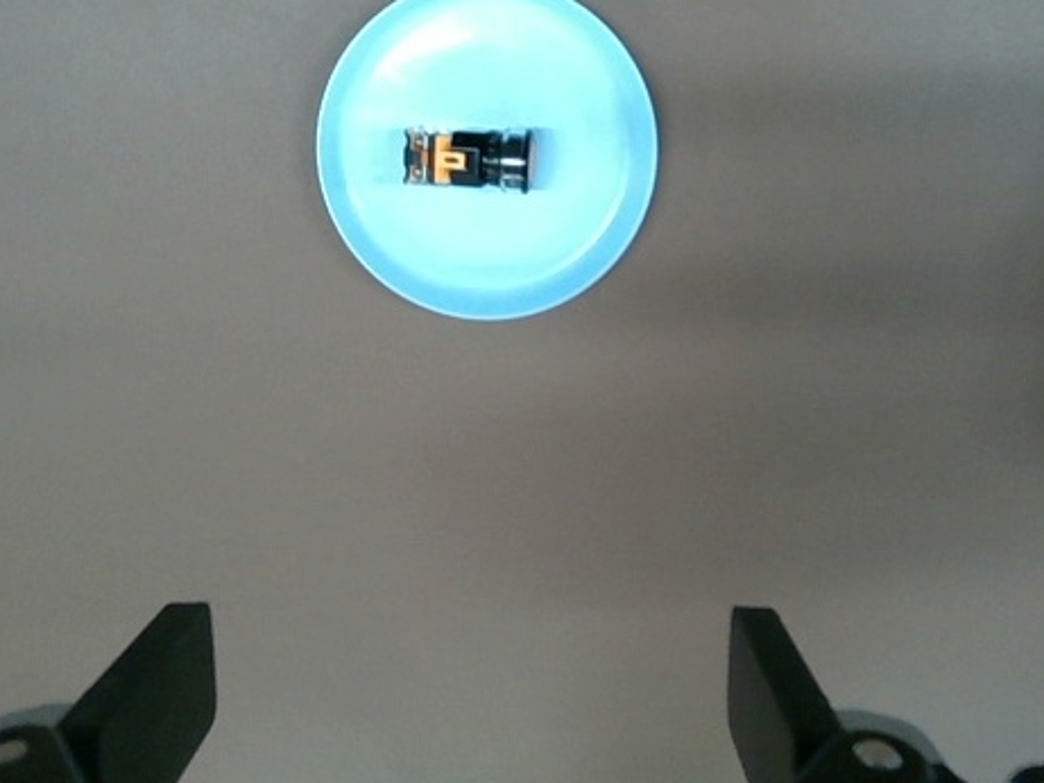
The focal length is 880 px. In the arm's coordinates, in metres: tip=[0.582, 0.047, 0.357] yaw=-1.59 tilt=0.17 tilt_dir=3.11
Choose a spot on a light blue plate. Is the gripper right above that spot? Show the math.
Light blue plate: at (481, 53)
Going straight down, the gripper lands at: (508, 272)
Offset right in the picture ~ -0.011 m
Offset up in the picture ~ 0.123 m
Picture right, in the arm's axes = (cos(yaw), sin(yaw)) = (cos(-1.59), sin(-1.59)) = (-0.019, -1.000)
Picture up, in the arm's axes = (-sin(yaw), cos(yaw)) = (1.000, -0.019)
Move = offset right * picture right + offset up * picture up = -0.011 * (-0.019, -1.000) + 0.123 * (1.000, -0.019) = (0.123, 0.009) m
New position = tip + move = (0.582, 0.047) + (0.123, 0.009) = (0.705, 0.056) m
Length of the move = sqrt(0.123**2 + 0.009**2) = 0.123 m
Lined up (within 0.02 m)? 0.123 >= 0.02, so no
